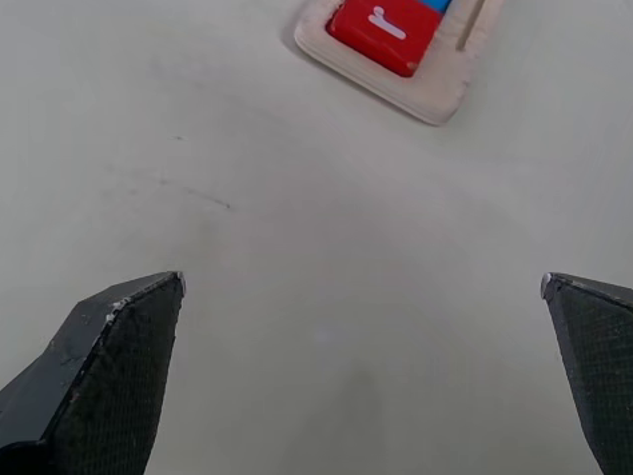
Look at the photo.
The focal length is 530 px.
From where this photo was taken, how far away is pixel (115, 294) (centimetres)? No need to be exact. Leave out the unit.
8

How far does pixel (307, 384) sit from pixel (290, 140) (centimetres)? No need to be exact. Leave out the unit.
7

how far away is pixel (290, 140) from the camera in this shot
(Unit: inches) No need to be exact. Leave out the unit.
6

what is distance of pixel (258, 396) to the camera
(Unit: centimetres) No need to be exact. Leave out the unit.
12

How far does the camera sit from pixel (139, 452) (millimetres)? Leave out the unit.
78

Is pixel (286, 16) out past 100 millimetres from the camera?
yep

